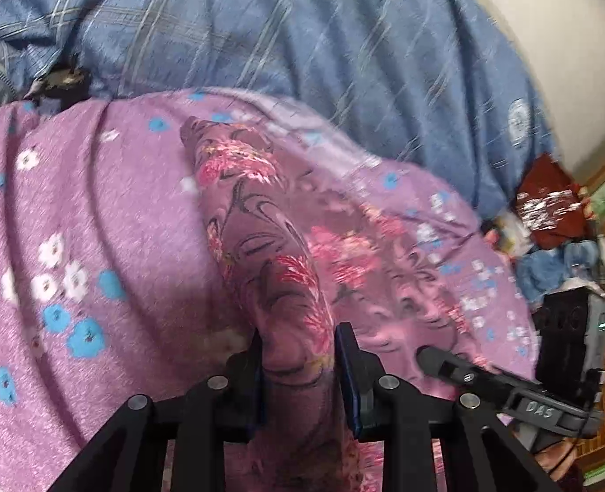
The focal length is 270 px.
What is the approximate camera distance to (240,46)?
25.3cm

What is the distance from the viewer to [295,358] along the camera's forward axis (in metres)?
0.085

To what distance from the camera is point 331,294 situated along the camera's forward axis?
0.157 m

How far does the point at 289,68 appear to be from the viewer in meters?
0.290

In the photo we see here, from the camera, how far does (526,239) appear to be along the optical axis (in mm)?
559

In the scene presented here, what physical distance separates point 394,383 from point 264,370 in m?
0.043

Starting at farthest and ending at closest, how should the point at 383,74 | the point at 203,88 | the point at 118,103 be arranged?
the point at 383,74 > the point at 203,88 > the point at 118,103

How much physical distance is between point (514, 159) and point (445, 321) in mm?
623

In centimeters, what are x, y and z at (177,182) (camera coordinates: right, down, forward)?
(-10.2, -5.3, 20.2)

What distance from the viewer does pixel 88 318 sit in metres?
0.111

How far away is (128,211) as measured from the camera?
0.164m

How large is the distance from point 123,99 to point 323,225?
295 millimetres

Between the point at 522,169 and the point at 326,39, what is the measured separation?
65.6cm

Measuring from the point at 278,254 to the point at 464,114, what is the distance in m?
0.499

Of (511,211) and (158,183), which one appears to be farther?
(511,211)

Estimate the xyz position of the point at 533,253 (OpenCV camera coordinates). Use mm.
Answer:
(644, 10, 555)

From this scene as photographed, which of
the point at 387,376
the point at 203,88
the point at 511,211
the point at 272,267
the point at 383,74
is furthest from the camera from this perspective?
the point at 511,211

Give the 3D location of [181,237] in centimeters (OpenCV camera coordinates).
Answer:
(-8.4, -0.7, 17.6)

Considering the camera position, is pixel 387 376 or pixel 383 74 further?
pixel 383 74

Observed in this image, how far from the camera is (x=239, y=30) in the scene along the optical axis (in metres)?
0.239

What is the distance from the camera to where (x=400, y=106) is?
36.6 centimetres

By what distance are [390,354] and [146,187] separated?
0.212m

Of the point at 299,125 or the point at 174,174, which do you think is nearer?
the point at 174,174
